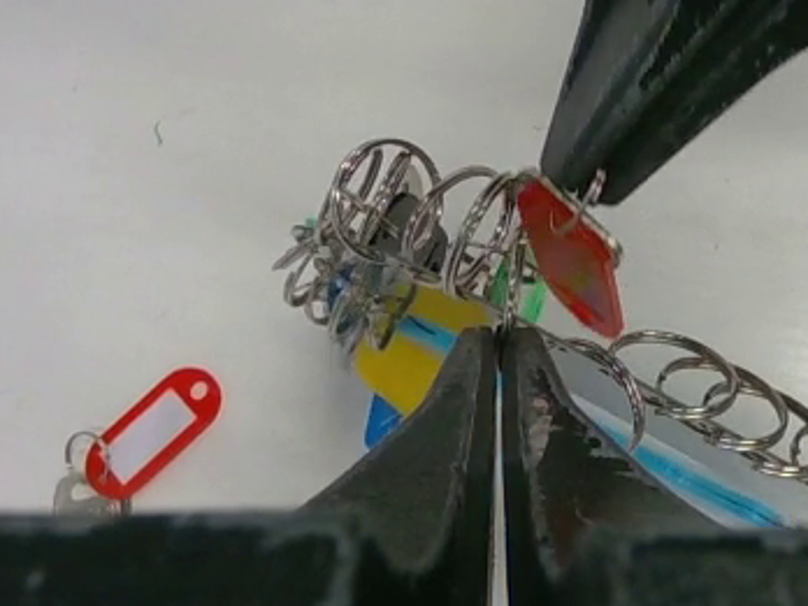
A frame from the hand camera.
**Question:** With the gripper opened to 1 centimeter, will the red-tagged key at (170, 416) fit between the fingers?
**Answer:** no

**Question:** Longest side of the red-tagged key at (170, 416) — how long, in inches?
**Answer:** Best guess, 1.9 inches.

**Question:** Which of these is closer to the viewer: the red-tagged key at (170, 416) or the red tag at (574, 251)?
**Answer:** The nearer one is the red tag.

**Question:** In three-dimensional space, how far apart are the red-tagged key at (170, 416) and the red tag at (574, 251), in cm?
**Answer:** Just about 19.0 centimeters.

